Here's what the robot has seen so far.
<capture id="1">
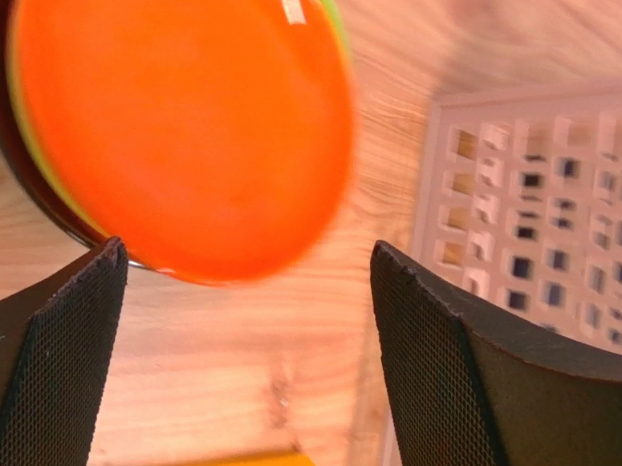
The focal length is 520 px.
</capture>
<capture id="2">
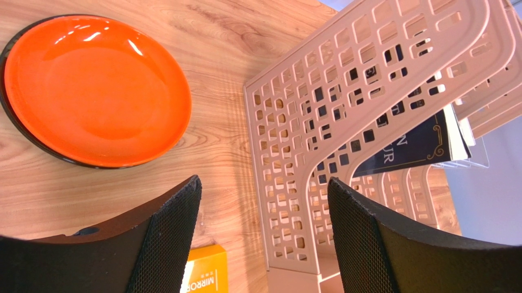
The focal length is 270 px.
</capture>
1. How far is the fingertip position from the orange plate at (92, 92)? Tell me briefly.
20.5 cm from the fingertips.
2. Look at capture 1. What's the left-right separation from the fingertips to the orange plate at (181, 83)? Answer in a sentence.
That's 2.7 cm to the left.
